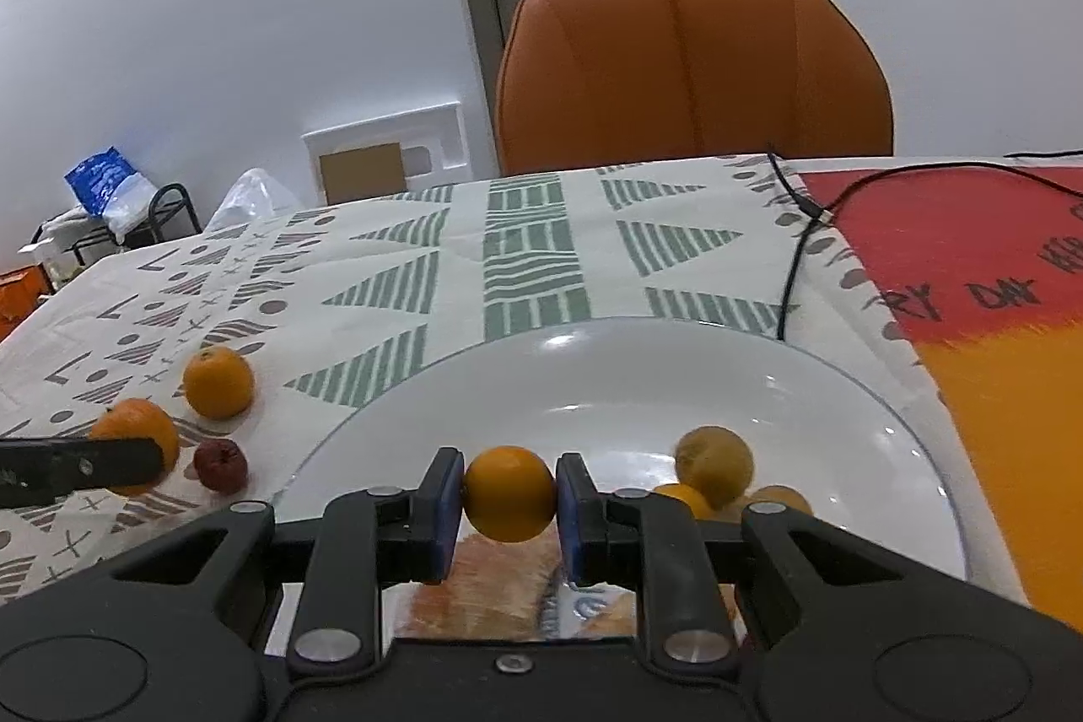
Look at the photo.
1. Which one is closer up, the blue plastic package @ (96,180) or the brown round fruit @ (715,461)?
Of the blue plastic package @ (96,180) and the brown round fruit @ (715,461), the shallower in depth is the brown round fruit.
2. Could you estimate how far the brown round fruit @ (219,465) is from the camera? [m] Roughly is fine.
The distance between the lens and the brown round fruit @ (219,465) is 0.24 m.
